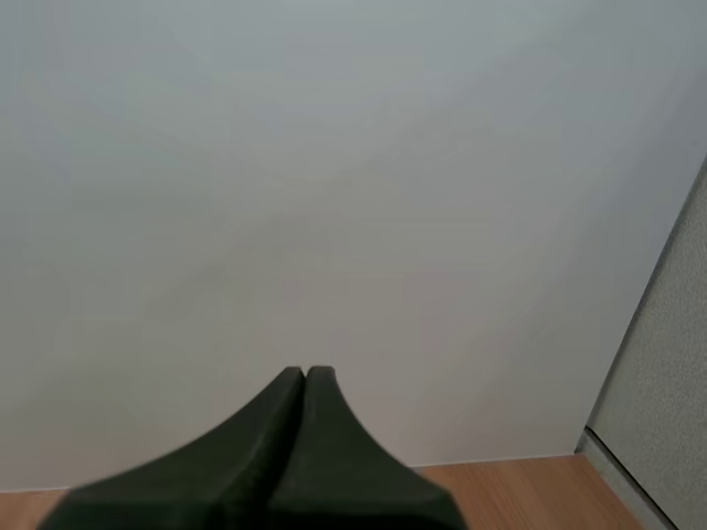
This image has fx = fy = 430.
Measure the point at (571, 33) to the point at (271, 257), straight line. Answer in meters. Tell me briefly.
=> Approximately 0.308 m.
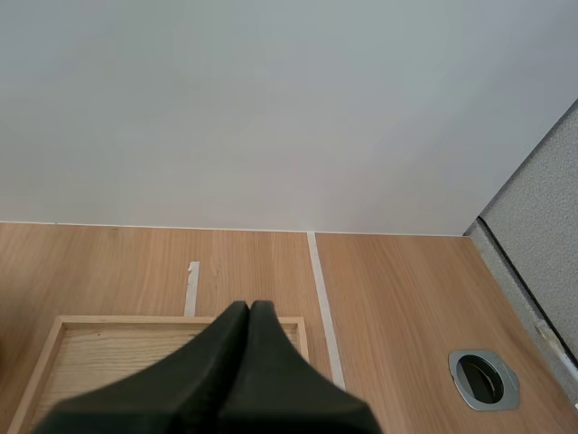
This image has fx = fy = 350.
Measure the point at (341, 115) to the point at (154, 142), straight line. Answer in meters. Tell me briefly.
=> Approximately 0.207 m.
